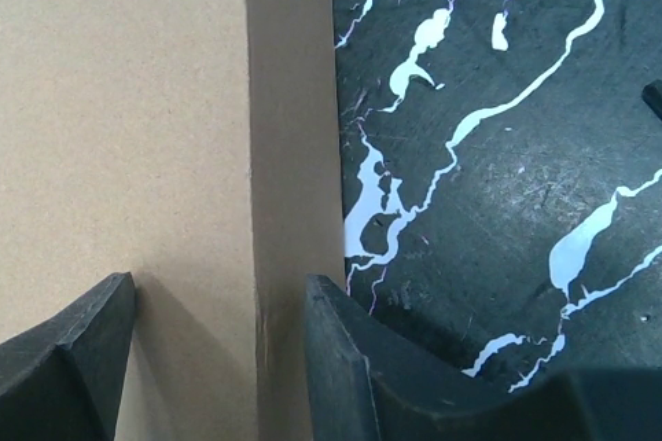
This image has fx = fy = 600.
distance, fingertips to the plain brown cardboard box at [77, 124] = 5.9 centimeters
